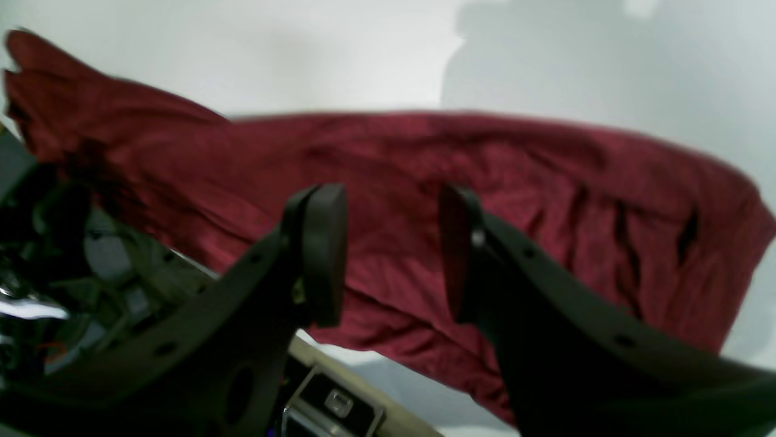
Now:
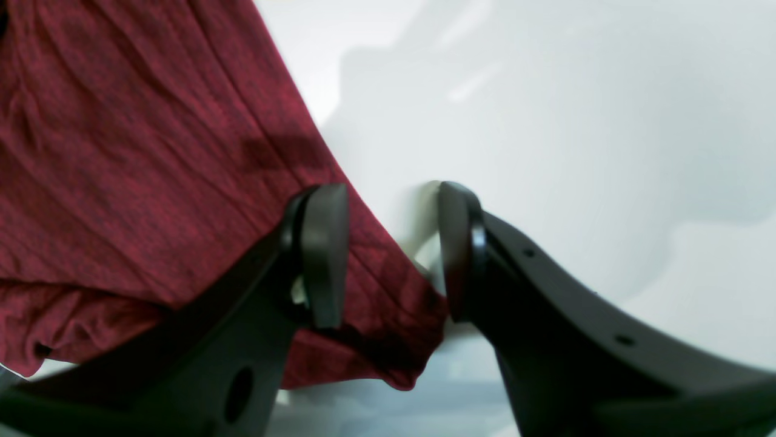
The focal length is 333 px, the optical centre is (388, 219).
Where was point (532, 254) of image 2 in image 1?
on the gripper
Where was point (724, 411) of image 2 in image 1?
on the gripper
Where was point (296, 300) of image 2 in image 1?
on the gripper
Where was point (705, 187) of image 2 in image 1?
out of view
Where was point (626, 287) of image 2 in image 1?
out of view
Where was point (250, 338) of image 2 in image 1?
on the gripper
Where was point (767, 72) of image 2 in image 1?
out of view
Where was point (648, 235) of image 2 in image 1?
out of view
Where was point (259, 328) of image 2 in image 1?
on the gripper
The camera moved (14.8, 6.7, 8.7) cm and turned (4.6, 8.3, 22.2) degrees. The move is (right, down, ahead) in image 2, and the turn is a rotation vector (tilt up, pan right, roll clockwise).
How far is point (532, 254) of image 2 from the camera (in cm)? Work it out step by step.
In image 1: it moves with the camera, so can't triangulate
Depth by eye ~ 7.9 cm
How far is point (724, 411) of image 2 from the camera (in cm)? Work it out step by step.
In image 1: it moves with the camera, so can't triangulate
Depth by eye ~ 3.6 cm
